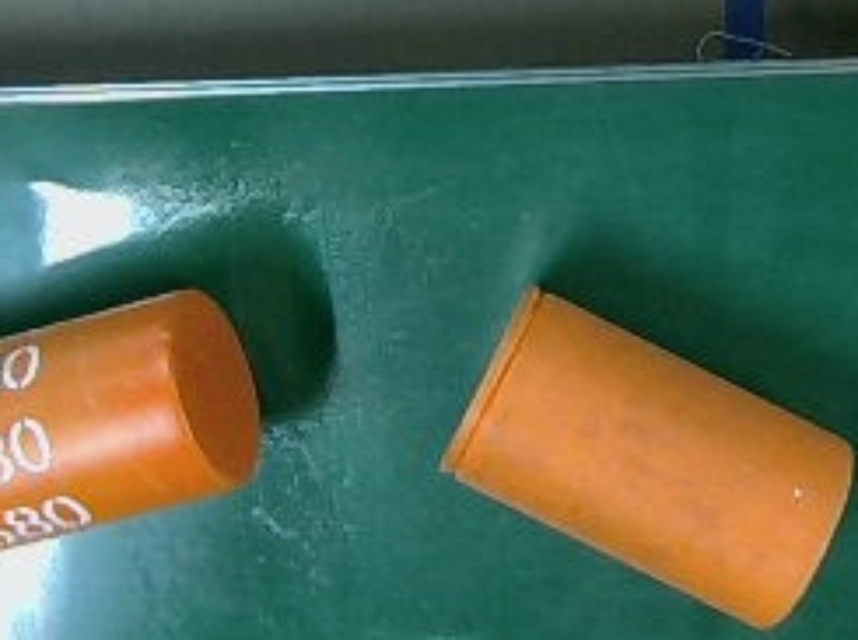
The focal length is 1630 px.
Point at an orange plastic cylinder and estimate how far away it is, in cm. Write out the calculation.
Position in the image: (89, 421)
Edge pixels: (17, 338), (69, 531)
Apparent span = sqrt((69 - 17)^2 + (531 - 338)^2) = 200 px
Actual span ≈ 4.4 cm
Depth = focal length * actual span / apparent span = 1630 * 4.4 / 200 = 35.9 cm
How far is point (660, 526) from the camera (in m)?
0.35
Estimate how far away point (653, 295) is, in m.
0.37
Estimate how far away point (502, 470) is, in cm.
35.2
